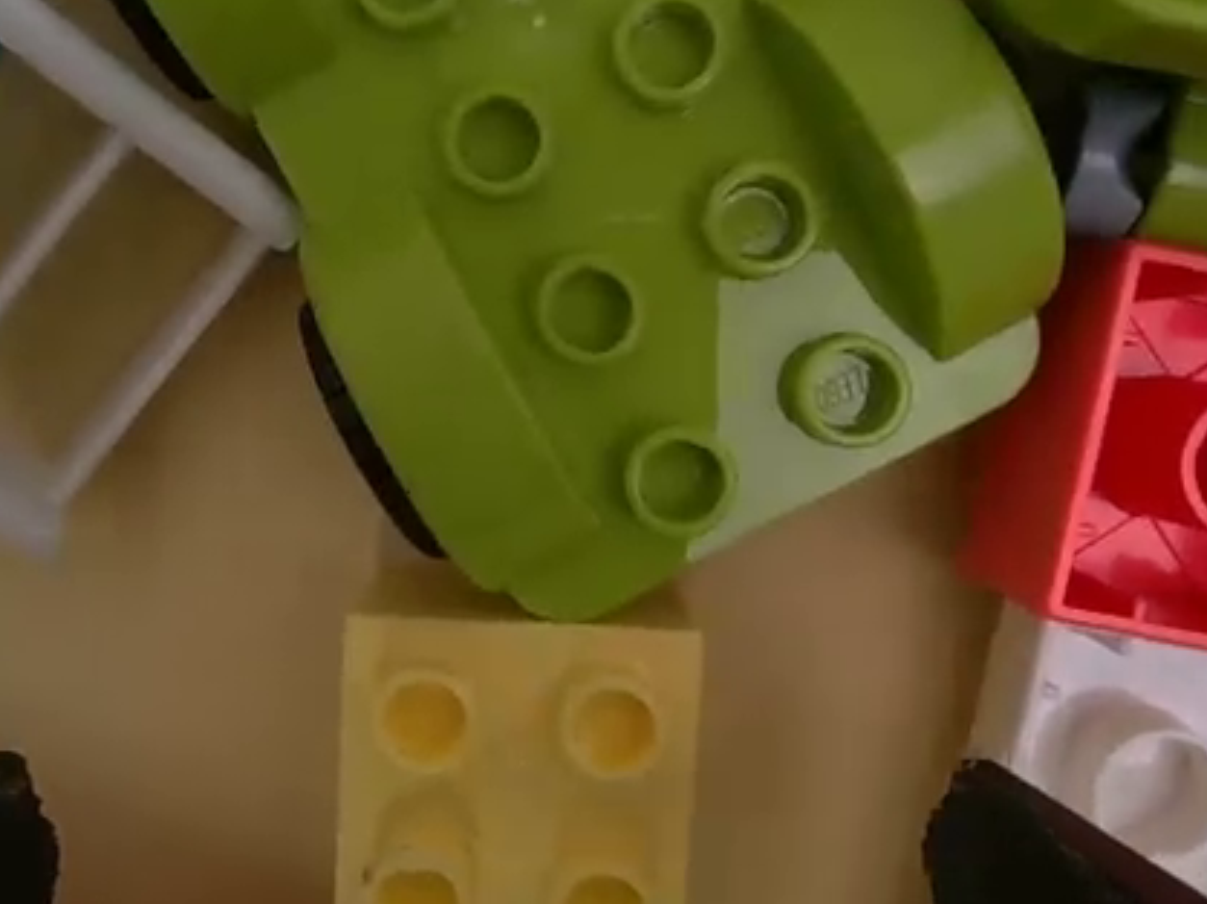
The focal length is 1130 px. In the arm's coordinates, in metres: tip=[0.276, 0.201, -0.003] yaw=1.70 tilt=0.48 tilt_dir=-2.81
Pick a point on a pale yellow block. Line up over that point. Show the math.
Pale yellow block: at (515, 827)
Spot straight below the gripper: (492, 790)
Gap right in the picture ≈ 0.003 m
Gap up in the picture ≈ -0.003 m
Picture right, in the arm's axes = (cos(yaw), sin(yaw)) = (cos(1.70), sin(1.70)) = (-0.129, 0.992)
Picture up, in the arm's axes = (-sin(yaw), cos(yaw)) = (-0.992, -0.129)
Move = gap right × picture right + gap up × picture up = 0.003 × (-0.129, 0.992) + (-0.003) × (-0.992, -0.129) = (0.003, 0.003) m
New position = tip + move = (0.276, 0.201) + (0.003, 0.003) = (0.279, 0.204) m
Length of the move = √(0.003² + 0.003²) = 0.004 m
Lined up already (within 0.02 m)? 0.004 < 0.02, so yes
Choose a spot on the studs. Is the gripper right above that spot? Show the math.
Studs: at (607, 726)
Spot straight below the gripper: (492, 790)
Gap right in the picture ≈ 0.011 m
Gap up in the picture ≈ 0.006 m
Picture right, in the arm's axes = (cos(yaw), sin(yaw)) = (cos(1.70), sin(1.70)) = (-0.129, 0.992)
Picture up, in the arm's axes = (-sin(yaw), cos(yaw)) = (-0.992, -0.129)
Move = gap right × picture right + gap up × picture up = 0.011 × (-0.129, 0.992) + 0.006 × (-0.992, -0.129) = (-0.007, 0.010) m
New position = tip + move = (0.276, 0.201) + (-0.007, 0.010) = (0.269, 0.211) m
Length of the move = √((-0.007)² + 0.010²) = 0.012 m
Lined up (within 0.02 m)? 0.012 < 0.02, so yes
